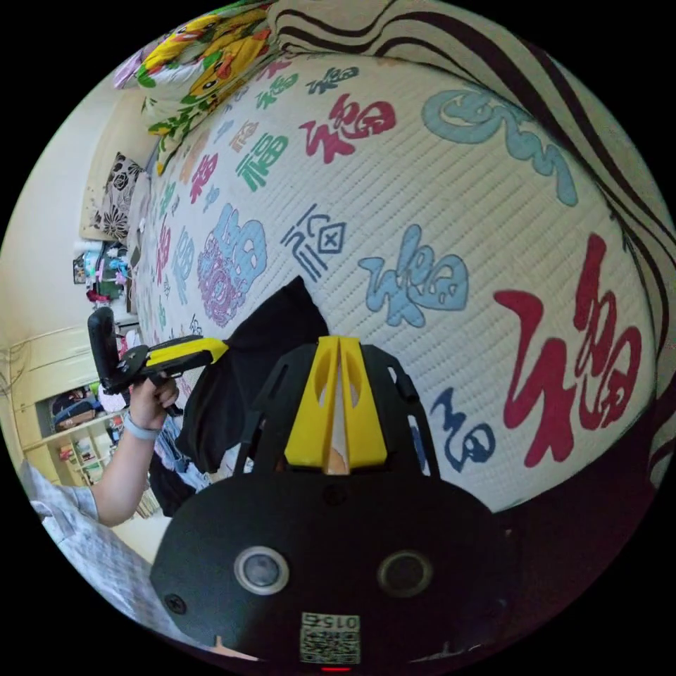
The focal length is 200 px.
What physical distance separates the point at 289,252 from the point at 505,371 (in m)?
0.23

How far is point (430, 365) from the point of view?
0.15 m

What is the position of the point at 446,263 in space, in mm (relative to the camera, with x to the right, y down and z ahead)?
(83, -61, 130)

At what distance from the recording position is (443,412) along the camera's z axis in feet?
0.48

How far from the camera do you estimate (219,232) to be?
253 millimetres

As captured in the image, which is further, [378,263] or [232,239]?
[232,239]

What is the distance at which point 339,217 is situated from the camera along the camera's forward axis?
163 millimetres

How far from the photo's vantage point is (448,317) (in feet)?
0.45

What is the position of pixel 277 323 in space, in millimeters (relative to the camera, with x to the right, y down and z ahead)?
(-67, -21, 211)

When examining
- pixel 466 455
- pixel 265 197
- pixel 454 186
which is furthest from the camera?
pixel 265 197

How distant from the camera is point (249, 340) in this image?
0.766 ft

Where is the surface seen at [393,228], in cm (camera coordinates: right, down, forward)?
(4.6, -9.4, 14.4)

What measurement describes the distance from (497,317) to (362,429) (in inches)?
5.16

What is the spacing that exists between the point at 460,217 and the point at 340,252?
107 millimetres

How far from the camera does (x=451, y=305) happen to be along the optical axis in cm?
13.4

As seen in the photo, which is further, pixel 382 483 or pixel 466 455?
pixel 466 455

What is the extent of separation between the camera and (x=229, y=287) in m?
0.25

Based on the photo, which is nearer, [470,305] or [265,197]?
[470,305]

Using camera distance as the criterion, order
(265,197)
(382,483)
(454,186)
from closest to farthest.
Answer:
(382,483) < (454,186) < (265,197)

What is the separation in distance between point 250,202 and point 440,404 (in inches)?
12.70

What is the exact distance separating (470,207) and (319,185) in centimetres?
14.6

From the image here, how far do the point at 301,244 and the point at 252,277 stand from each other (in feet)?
0.27

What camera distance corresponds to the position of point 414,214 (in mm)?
134
